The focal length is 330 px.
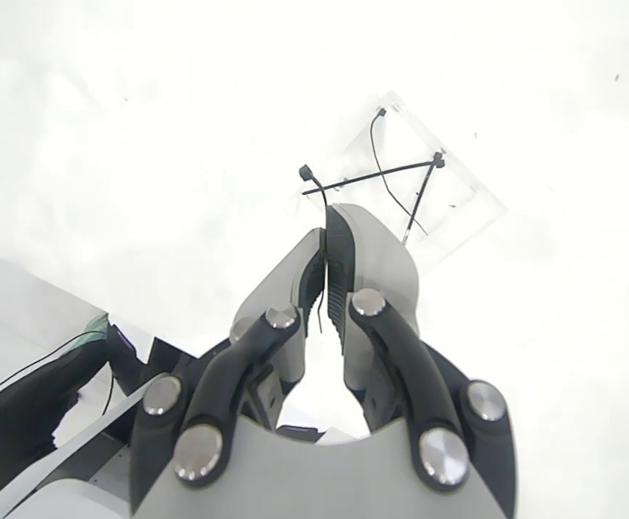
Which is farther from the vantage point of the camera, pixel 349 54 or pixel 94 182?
pixel 94 182

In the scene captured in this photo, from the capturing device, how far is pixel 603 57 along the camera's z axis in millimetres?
163

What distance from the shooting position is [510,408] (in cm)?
26.9

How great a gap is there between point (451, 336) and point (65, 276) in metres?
0.342

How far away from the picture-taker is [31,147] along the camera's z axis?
0.258m

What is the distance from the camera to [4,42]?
227 millimetres

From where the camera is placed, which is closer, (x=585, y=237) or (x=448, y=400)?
(x=448, y=400)

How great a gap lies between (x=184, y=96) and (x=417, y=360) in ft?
0.752

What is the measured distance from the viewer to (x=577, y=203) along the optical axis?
7.74 inches

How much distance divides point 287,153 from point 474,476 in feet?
0.661

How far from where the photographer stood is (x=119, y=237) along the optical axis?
0.277 m

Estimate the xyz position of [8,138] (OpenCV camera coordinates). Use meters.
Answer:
(-0.248, -0.099, 0.259)

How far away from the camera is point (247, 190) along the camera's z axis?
0.778 ft

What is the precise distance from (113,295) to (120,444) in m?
0.528

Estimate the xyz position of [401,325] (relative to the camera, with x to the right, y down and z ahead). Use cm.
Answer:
(2.2, 1.6, 8.4)

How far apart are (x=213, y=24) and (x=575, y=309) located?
313mm

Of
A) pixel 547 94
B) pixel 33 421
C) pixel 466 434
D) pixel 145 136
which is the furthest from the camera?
pixel 33 421

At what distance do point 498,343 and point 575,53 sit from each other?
197 millimetres

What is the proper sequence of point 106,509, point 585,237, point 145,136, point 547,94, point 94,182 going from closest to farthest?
point 547,94 < point 585,237 < point 145,136 < point 94,182 < point 106,509

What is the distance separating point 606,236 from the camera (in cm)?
20.1

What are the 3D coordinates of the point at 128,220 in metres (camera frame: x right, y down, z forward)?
(-0.153, -0.034, 0.268)

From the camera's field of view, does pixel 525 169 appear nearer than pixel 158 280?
Yes

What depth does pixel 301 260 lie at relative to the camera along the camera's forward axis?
0.109 m
